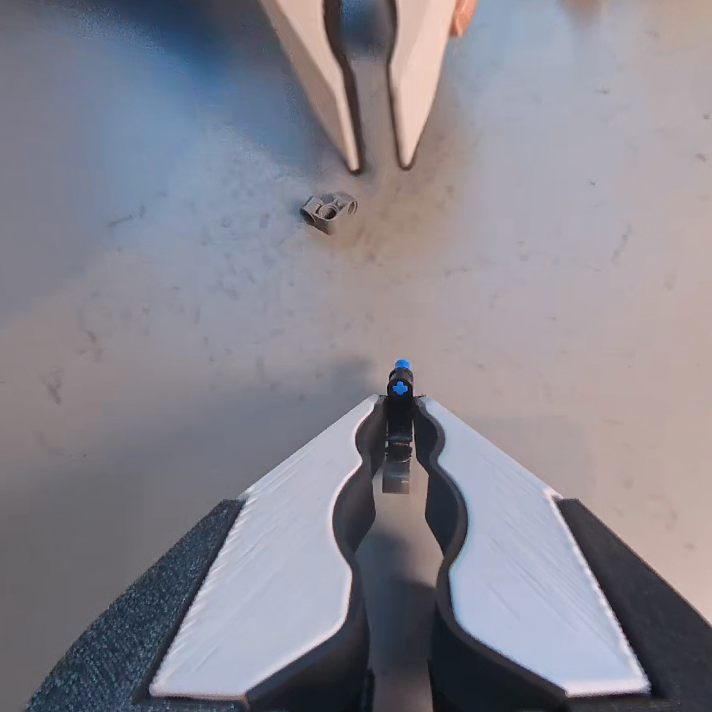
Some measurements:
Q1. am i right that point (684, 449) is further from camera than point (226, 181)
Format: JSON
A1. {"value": false}

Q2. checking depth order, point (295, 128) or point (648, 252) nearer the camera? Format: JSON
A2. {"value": "point (648, 252)"}

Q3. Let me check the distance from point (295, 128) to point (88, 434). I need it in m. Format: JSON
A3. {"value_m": 0.142}

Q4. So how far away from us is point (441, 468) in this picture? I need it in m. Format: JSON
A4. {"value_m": 0.100}

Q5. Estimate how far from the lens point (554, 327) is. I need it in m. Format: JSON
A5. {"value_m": 0.172}

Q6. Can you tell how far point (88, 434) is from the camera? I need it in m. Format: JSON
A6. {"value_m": 0.176}

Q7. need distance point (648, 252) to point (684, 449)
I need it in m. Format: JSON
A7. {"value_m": 0.074}

